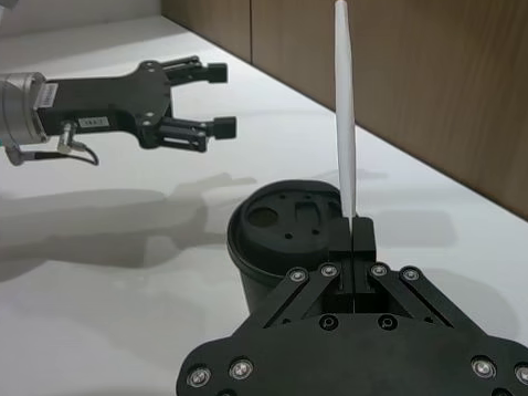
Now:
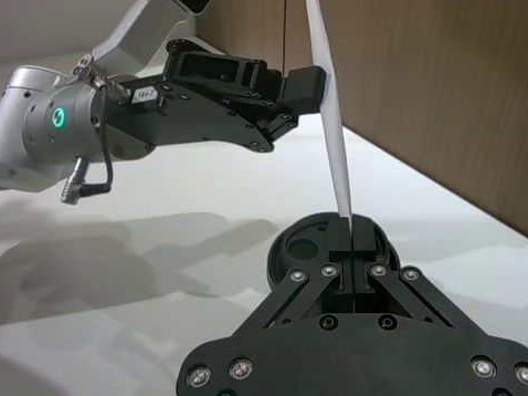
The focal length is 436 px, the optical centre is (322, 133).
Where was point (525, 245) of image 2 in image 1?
[491, 209]
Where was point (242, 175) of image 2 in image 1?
hidden
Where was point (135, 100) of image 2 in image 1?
moved
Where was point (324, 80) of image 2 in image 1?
moved
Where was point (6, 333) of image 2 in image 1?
out of view
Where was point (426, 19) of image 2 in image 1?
out of view
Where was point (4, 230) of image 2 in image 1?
out of view
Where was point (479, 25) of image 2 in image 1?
out of view
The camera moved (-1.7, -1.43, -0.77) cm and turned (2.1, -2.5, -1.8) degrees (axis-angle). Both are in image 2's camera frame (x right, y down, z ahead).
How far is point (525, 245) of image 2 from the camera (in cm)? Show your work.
Match in image 1: (491, 209)
Lens distortion: small
With the camera's turn undone = (491, 209) rotated by (-2.1, 2.5, 1.8) degrees = (512, 233)
Disparity in x = 512 − 525 = -13 px
Pixels from centre = 512 − 322 = 190 px
Depth = (focal length × move right − pixels from centre × move ahead) / disparity = (436 × (-1.7) − 190 × (-0.77)) / (-13) = (-741.2 − (-146.3)) / (-13) = -594.9 / (-13) = 45.8 cm
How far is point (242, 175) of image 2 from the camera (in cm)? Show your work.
Match in image 1: hidden, so can't triangulate
Depth ≈ 53.7 cm
